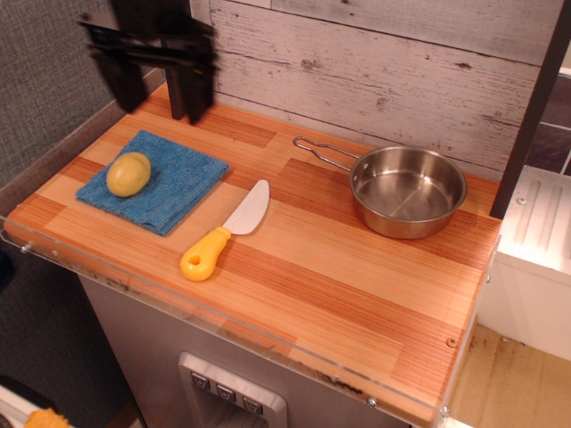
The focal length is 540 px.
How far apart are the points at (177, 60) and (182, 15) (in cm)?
3.0
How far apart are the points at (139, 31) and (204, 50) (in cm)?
4.3
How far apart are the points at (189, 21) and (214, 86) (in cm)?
4.7
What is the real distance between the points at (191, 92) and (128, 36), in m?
0.052
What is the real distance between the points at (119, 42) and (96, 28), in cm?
2.1
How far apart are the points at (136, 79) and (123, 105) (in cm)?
2.2
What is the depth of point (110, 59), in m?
0.369
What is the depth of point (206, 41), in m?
0.340
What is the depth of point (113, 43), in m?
0.375
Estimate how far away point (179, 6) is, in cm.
36.1
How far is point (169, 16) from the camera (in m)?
0.353
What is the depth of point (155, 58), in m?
0.363
